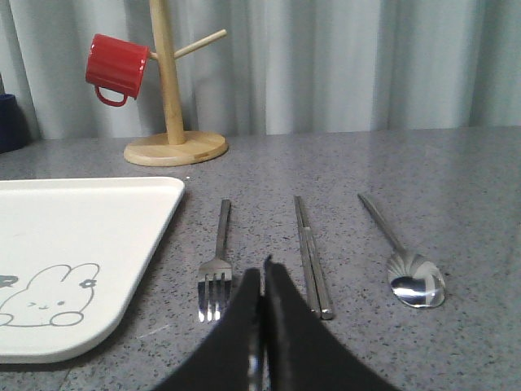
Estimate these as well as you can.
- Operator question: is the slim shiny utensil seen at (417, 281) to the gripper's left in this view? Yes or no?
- No
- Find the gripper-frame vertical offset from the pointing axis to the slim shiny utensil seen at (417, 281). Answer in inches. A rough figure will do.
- Down 3 inches
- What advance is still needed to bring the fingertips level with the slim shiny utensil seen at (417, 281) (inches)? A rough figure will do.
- 5 inches
